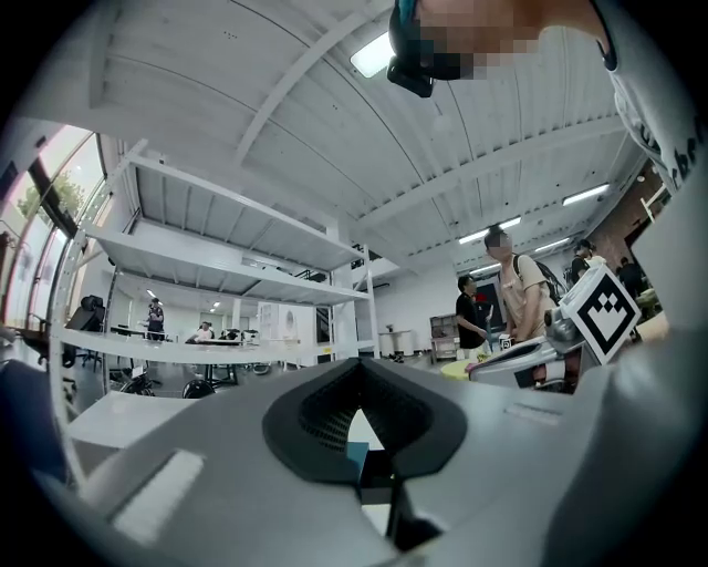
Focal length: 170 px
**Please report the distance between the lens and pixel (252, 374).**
roughly 2.791m

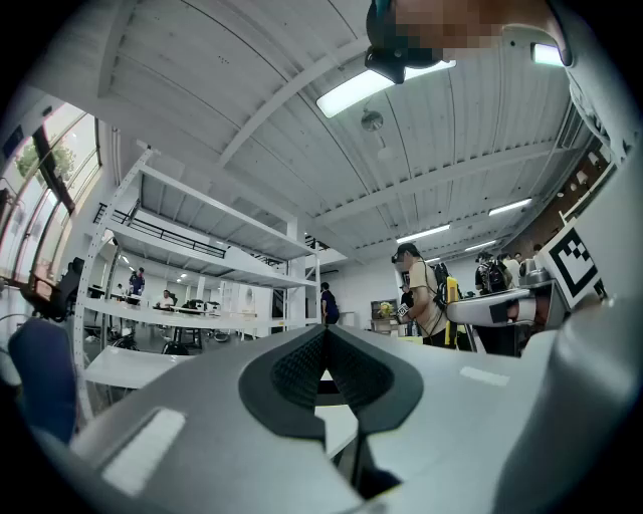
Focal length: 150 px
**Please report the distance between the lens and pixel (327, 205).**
roughly 2.593m

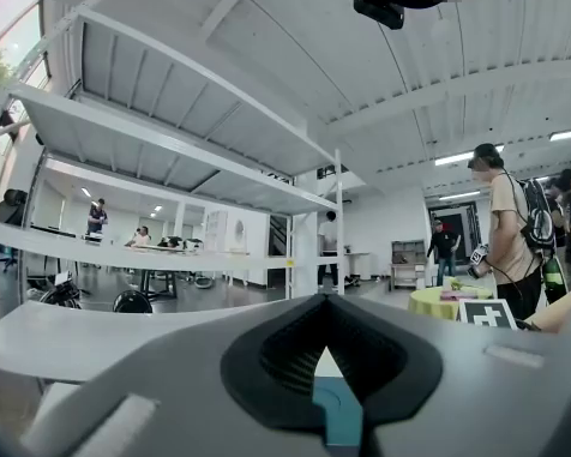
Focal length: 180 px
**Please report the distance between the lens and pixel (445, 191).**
roughly 3.717m

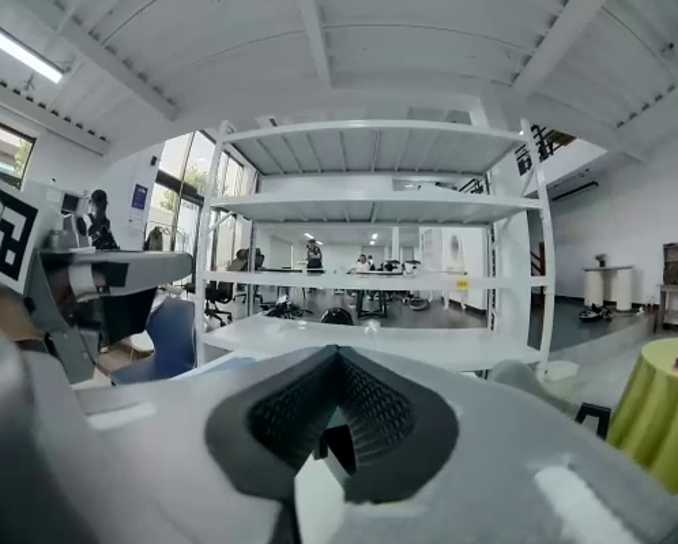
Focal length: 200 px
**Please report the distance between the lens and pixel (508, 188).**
roughly 1.231m

